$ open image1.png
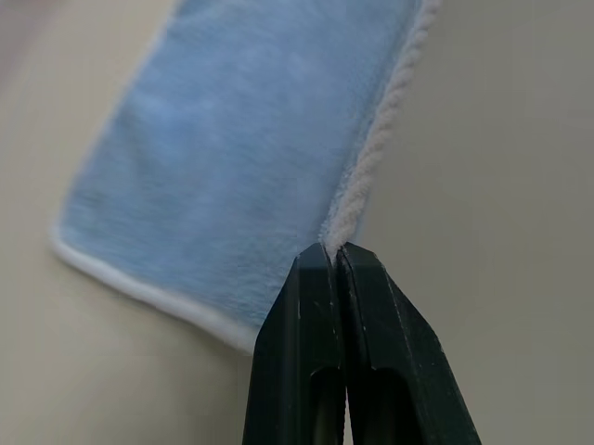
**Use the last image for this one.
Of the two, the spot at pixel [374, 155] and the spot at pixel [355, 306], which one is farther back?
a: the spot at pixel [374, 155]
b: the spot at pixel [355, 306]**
a

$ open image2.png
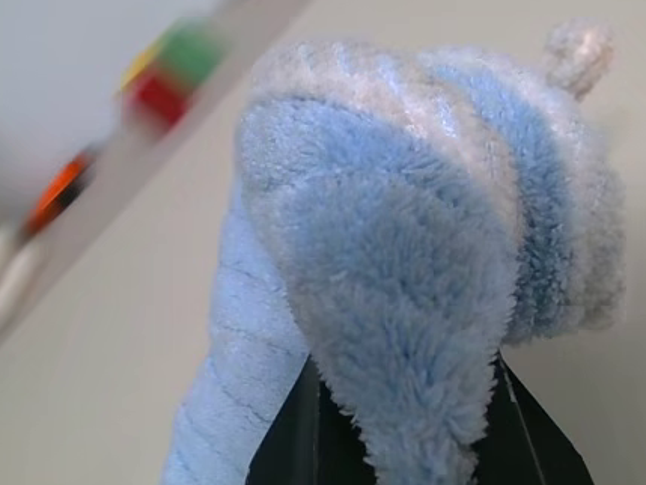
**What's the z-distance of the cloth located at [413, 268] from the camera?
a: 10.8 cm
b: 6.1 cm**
b

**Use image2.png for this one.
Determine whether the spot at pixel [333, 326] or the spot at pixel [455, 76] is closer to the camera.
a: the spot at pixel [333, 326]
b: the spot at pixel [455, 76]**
a

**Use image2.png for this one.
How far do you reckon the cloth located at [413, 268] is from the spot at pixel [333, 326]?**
1.0 cm

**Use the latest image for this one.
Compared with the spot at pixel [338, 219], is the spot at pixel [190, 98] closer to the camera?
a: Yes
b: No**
b

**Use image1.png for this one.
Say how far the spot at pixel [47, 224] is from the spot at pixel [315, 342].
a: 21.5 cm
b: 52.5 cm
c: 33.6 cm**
a

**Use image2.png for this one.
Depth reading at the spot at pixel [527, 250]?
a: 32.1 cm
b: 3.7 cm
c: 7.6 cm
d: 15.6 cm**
c

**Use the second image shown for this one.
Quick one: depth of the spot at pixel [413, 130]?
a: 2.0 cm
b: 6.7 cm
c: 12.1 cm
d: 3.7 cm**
b

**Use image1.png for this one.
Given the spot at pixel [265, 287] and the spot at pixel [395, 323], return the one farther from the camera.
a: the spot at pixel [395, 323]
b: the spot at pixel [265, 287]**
b

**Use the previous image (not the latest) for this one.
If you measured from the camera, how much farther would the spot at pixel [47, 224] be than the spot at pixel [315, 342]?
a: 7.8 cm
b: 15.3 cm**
b

